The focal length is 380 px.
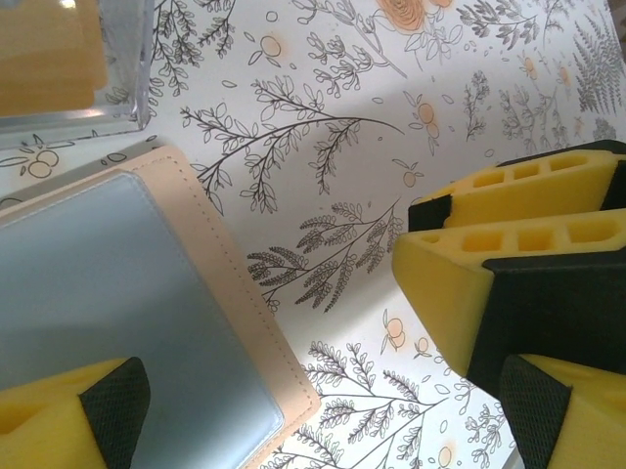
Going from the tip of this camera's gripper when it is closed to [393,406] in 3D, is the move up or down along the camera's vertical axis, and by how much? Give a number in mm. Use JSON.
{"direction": "down", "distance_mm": 42}

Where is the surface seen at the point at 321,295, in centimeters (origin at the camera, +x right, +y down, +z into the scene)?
(0.2, 2.4, 15.4)

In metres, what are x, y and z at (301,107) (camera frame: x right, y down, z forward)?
(-0.006, -0.054, 0.160)

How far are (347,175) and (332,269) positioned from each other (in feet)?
0.140

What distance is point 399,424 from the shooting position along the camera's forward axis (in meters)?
0.168

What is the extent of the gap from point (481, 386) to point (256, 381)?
0.070 m

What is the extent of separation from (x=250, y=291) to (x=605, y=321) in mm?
100

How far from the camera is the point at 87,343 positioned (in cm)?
10.1

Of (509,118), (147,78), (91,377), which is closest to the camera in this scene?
(91,377)

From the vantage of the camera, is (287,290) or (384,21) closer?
(287,290)

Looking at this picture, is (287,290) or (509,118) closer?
(287,290)

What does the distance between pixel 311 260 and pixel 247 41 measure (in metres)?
0.090

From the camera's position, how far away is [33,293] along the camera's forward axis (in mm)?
96

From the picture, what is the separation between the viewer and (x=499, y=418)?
0.208 metres

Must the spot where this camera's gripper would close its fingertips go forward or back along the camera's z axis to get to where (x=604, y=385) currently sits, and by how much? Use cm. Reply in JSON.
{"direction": "back", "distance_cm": 2.1}

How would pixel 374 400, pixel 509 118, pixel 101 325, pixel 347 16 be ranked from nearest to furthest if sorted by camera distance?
pixel 101 325
pixel 374 400
pixel 347 16
pixel 509 118

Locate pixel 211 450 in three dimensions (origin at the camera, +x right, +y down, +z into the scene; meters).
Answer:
(-0.032, 0.066, 0.116)

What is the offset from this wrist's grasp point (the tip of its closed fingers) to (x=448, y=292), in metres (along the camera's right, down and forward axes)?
(0.032, -0.020, 0.004)

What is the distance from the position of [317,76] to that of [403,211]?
0.244 ft

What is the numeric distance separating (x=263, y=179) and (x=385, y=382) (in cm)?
10.2

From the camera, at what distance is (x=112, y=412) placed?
8.1cm

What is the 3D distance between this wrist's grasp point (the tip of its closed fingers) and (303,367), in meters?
0.055

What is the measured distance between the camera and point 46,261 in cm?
9.9

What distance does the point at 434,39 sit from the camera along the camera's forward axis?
219 mm

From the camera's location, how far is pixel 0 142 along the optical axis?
101 millimetres

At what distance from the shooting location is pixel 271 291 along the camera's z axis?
14.1 centimetres

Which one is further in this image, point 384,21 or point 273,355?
point 384,21
